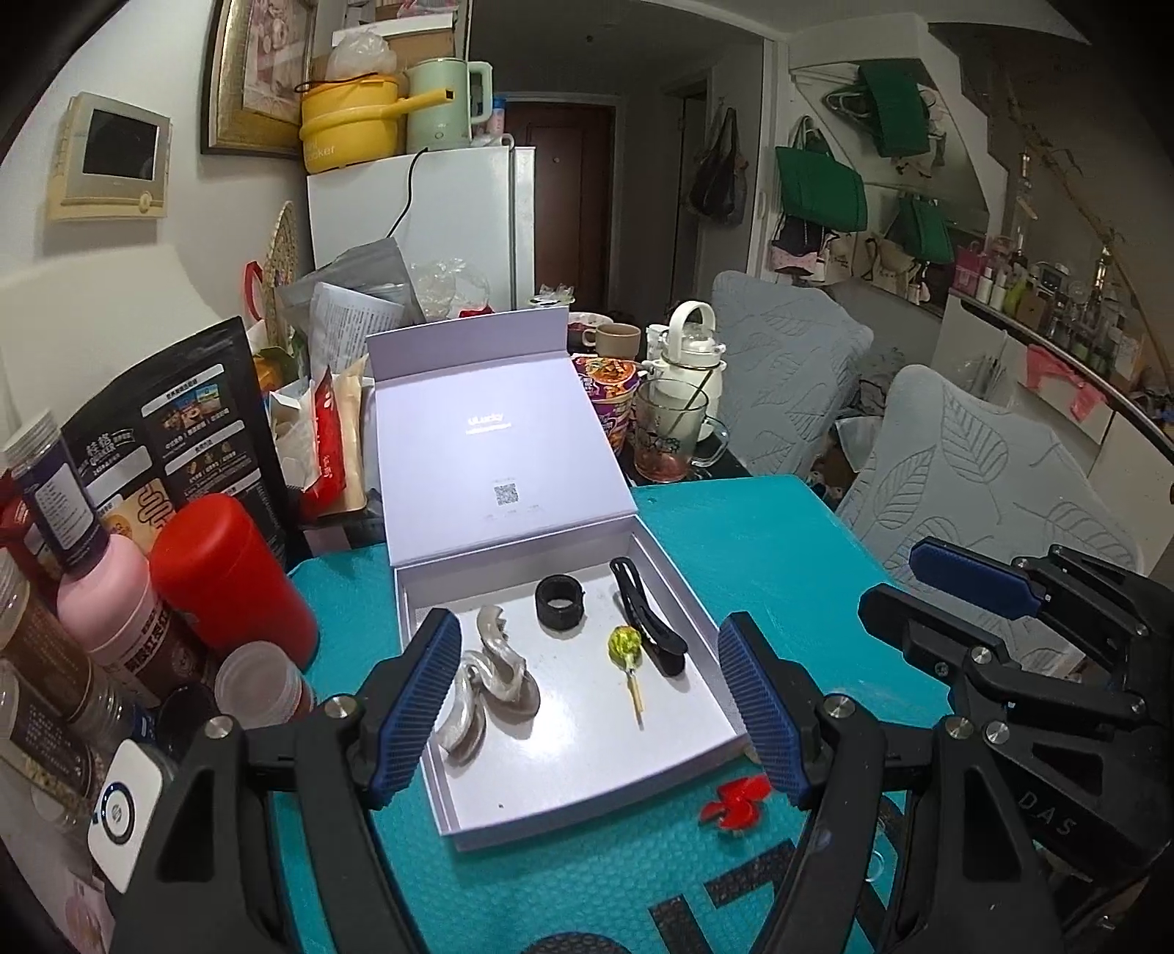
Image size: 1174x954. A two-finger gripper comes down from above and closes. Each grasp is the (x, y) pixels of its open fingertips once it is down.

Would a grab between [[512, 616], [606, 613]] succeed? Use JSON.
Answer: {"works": true}

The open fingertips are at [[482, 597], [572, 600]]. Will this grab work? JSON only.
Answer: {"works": false, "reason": "finger_hits_object"}

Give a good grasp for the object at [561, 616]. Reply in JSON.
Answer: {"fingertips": [[525, 608], [594, 607]]}

